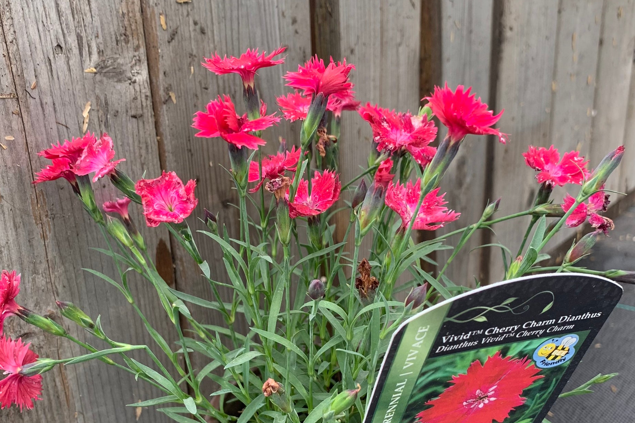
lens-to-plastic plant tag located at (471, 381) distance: 19.1 inches
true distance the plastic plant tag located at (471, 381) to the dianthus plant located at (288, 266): 4.6 inches
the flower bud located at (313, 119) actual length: 1.1 inches
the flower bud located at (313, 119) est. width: 0.3 inches
